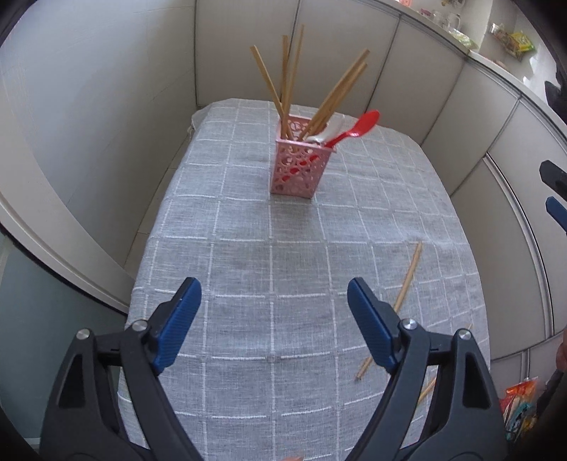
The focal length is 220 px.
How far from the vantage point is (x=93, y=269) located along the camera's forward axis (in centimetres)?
24.1

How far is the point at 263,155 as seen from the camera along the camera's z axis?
14.13 inches

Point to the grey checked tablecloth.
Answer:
(247, 248)

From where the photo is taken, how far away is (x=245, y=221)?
28.0 cm

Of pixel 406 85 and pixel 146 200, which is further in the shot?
pixel 406 85

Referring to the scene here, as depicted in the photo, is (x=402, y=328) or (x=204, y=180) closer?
(x=402, y=328)

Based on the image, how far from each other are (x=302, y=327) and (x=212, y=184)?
0.23 meters

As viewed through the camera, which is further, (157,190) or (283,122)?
(157,190)

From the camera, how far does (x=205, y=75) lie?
0.70 meters

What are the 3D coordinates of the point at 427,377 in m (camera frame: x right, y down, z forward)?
(0.212, 0.211, 0.184)

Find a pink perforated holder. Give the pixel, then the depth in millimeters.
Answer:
(296, 166), 275 millimeters

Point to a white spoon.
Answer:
[327, 133]

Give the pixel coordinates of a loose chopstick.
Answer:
(407, 283)

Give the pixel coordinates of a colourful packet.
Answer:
(521, 396)

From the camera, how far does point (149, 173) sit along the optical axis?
0.58 metres

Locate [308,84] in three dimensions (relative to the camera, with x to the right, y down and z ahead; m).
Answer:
(0.140, -0.576, 0.757)

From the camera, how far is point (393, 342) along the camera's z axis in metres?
0.06

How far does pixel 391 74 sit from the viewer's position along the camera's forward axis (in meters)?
0.65

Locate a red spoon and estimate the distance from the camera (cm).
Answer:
[356,129], 22.8 cm

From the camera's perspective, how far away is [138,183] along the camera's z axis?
525 mm

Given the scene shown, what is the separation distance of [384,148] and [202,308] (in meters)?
0.49

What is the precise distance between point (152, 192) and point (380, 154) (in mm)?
670

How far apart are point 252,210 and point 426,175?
0.43 metres
